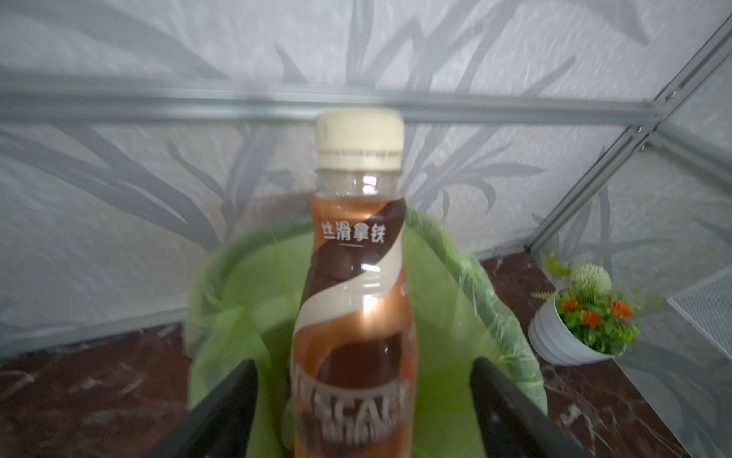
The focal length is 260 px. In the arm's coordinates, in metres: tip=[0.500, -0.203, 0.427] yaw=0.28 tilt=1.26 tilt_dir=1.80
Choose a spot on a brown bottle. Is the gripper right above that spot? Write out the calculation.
Brown bottle: pixel (357, 302)
Spot straight below the gripper: below the image
Error right in the image ≈ -0.003 m
Error up in the image ≈ 0.023 m
Image right, in the arm's axes = (cos(yaw), sin(yaw)) = (cos(0.28), sin(0.28)) = (0.961, 0.276)
Image up, in the arm's axes = (-sin(yaw), cos(yaw)) = (-0.276, 0.961)
Move = error right × image right + error up × image up = -0.003 × (0.961, 0.276) + 0.023 × (-0.276, 0.961) = (-0.009, 0.021) m
Target = tip + move = (0.500, -0.203) + (-0.009, 0.021) = (0.491, -0.182) m
Distance to move = √((-0.009)² + 0.021²) = 0.023 m
Lined up (within 0.02 m)? 0.023 ≥ 0.02, so no
